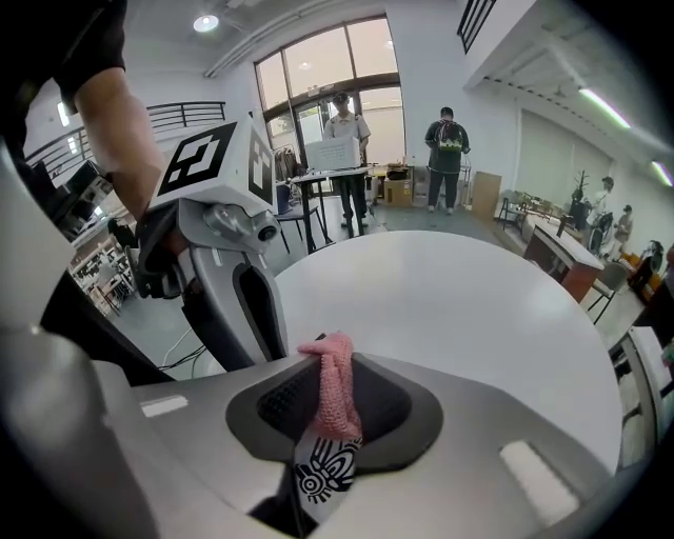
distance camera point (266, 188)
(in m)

0.127 metres

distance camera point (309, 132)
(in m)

3.285 metres

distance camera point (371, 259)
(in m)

0.246 metres

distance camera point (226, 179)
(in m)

0.091 metres

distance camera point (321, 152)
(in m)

1.186 metres

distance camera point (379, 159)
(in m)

3.027 metres

